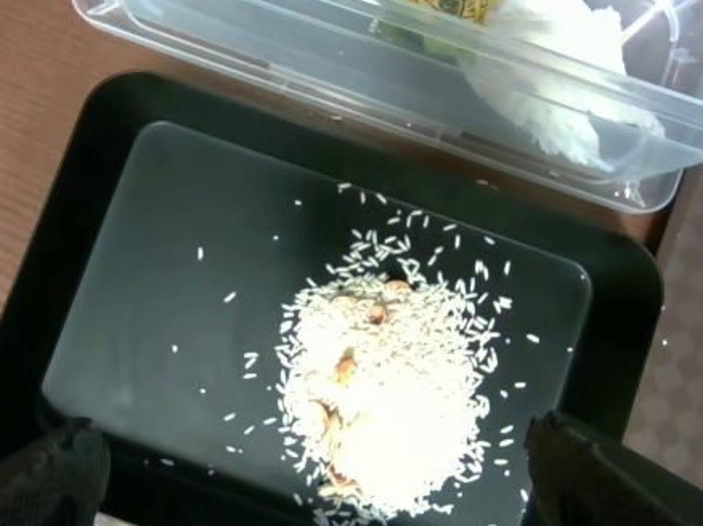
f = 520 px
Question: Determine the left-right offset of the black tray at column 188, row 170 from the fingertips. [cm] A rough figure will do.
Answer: 6cm left.

